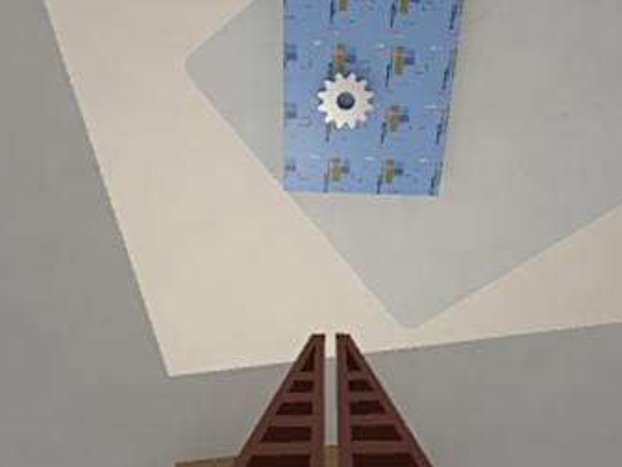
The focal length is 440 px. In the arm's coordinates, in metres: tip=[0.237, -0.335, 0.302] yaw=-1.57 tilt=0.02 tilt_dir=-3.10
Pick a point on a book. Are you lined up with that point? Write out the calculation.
Book: pixel (384, 43)
Spot straight below the gripper: (328, 113)
Offset right in the picture: about 0.048 m
Offset up in the picture: about 0.056 m
Picture right, in the arm's axes = (cos(yaw), sin(yaw)) = (cos(-1.57), sin(-1.57)) = (0.001, -1.000)
Picture up, in the arm's axes = (-sin(yaw), cos(yaw)) = (1.000, 0.001)
Move = offset right * picture right + offset up * picture up = 0.048 * (0.001, -1.000) + 0.056 * (1.000, 0.001) = (0.056, -0.048) m
Target = tip + move = (0.237, -0.335) + (0.056, -0.048) = (0.293, -0.383) m
Length of the move = sqrt(0.056^2 + (-0.048)^2) = 0.074 m
Lined up (within 0.02 m)? 0.074 >= 0.02, so no
